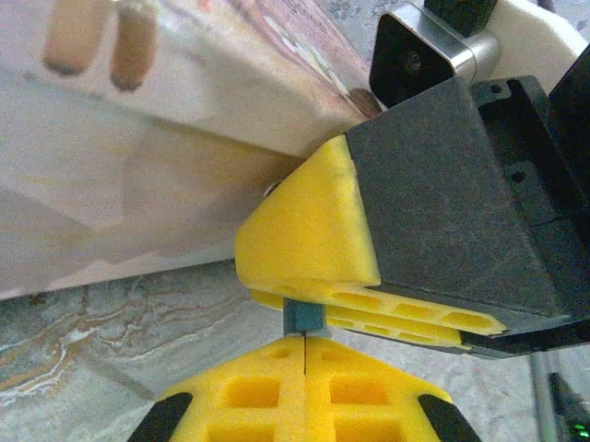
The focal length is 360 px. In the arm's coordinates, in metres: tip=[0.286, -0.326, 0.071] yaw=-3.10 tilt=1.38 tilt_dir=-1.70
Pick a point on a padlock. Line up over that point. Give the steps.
Padlock: pixel (304, 316)
Where the gripper would land: (304, 357)
Error right in the image ~ -0.006 m
Error up in the image ~ 0.007 m
Image right, in the arm's axes = (cos(yaw), sin(yaw)) = (cos(-3.10), sin(-3.10)) = (-0.999, -0.042)
Image up, in the arm's axes = (-sin(yaw), cos(yaw)) = (0.042, -0.999)
Move = error right * image right + error up * image up = -0.006 * (-0.999, -0.042) + 0.007 * (0.042, -0.999) = (0.006, -0.007) m
Goal = tip + move = (0.286, -0.326) + (0.006, -0.007) = (0.292, -0.333) m
Distance to move = sqrt(0.006**2 + (-0.007)**2) = 0.009 m
Already lined up (within 0.02 m)? 0.009 < 0.02, so yes
